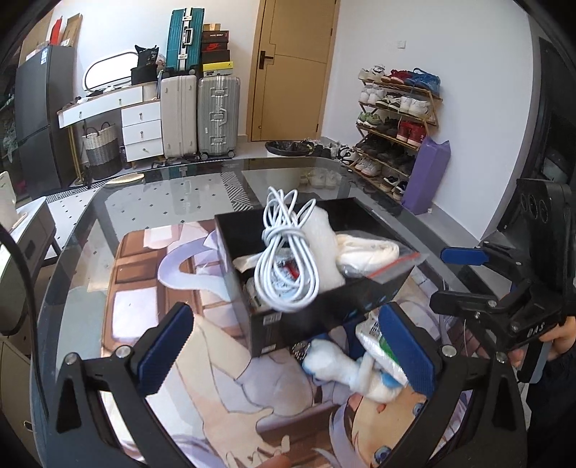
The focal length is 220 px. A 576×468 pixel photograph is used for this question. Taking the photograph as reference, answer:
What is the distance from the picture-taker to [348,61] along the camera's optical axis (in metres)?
1.749

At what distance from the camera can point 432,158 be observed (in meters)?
1.125

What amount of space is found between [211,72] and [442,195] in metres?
2.073

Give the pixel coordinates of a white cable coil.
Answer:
[288, 266]

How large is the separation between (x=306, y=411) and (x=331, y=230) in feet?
0.556

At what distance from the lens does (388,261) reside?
17.8 centimetres

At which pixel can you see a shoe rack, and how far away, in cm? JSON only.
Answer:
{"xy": [396, 119], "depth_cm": 143.3}

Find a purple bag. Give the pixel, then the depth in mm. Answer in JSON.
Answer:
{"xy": [428, 176], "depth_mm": 1216}

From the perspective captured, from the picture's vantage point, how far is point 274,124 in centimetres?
227.2

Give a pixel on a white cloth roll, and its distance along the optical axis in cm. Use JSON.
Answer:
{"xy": [367, 252], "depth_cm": 19.1}

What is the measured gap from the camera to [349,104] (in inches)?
78.13

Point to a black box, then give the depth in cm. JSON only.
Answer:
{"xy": [324, 309], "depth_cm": 16.4}

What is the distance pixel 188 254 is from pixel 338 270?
0.605 ft

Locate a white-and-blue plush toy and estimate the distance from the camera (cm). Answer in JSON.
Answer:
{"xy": [338, 367], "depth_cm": 15.3}

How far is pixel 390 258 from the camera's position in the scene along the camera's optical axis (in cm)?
18.1

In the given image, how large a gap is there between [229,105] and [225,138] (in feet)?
0.943

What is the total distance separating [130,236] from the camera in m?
0.273

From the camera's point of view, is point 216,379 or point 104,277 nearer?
point 216,379

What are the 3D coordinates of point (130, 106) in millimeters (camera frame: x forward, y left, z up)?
(1166, 1227, 1043)

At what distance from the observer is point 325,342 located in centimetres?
17.4

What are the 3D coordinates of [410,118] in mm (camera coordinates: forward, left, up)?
(1230, -884, 869)

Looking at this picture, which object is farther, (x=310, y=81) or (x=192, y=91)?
(x=310, y=81)

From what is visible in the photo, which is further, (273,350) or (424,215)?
(424,215)
